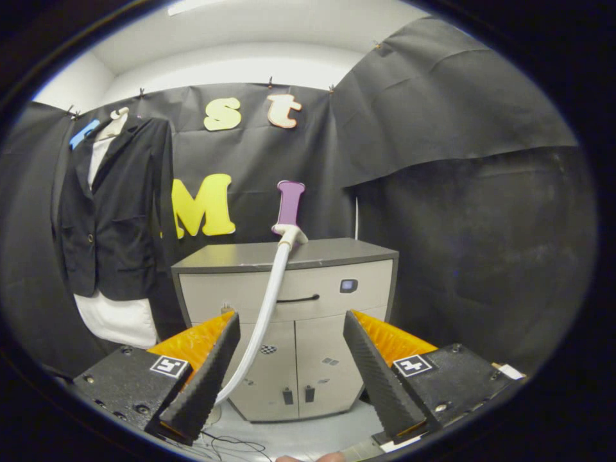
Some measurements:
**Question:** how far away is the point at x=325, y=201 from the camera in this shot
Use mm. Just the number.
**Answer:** 1037

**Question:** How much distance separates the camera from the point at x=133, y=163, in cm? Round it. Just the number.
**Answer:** 38

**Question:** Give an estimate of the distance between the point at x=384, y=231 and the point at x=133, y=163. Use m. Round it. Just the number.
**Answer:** 0.95

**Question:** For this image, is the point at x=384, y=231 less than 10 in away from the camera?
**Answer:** No

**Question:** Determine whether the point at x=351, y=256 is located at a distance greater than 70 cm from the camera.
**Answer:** No

